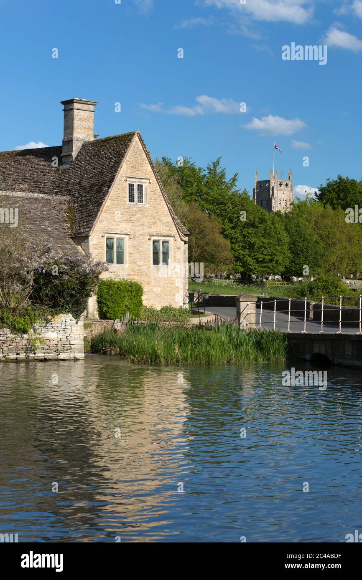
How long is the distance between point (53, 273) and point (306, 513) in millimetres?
20827

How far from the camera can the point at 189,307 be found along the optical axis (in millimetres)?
49656

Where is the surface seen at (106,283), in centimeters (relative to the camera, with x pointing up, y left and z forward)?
(36, 390, 3853)

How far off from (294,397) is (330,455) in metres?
7.28

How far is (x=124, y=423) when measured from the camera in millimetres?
16328

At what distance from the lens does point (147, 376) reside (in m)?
24.8

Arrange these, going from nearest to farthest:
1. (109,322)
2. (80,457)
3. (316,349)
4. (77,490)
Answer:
1. (77,490)
2. (80,457)
3. (316,349)
4. (109,322)

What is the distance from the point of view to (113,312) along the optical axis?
37719 mm

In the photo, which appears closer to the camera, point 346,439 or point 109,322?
point 346,439

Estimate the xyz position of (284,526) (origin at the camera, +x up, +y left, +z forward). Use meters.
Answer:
(-3.05, -1.33, 9.43)

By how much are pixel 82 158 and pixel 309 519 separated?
3755cm

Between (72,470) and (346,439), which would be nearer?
(72,470)

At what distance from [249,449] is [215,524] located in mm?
4439

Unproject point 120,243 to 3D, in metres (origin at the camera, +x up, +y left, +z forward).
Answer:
(2.57, 3.39, 40.84)

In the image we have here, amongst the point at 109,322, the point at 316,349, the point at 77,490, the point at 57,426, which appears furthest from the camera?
the point at 109,322

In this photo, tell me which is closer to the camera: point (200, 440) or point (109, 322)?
point (200, 440)

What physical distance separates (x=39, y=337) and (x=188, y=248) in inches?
1777

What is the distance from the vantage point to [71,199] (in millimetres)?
42469

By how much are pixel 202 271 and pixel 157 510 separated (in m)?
65.7

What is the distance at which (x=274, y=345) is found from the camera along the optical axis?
29578 mm

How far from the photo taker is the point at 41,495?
10.7m

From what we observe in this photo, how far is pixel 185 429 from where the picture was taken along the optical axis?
618 inches

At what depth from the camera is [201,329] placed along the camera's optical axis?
3203cm
